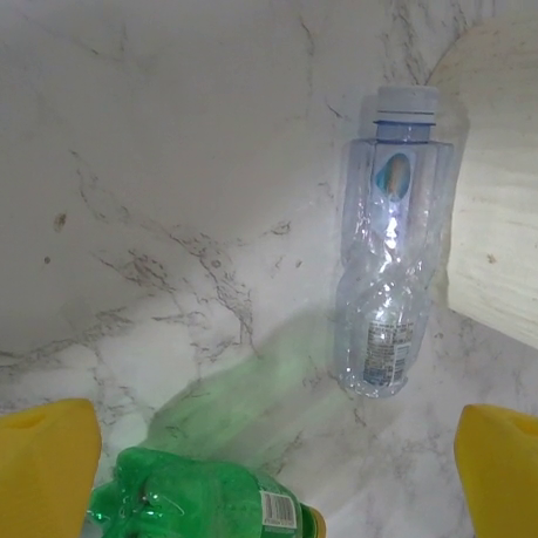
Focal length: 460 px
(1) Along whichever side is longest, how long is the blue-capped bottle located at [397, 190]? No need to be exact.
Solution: I'd guess 17 cm.
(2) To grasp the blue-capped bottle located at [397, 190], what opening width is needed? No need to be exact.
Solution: Maybe 6 cm.
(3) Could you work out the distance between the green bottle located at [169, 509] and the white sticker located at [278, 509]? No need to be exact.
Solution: About 7 cm.
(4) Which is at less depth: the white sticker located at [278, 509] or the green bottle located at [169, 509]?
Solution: Going with the green bottle.
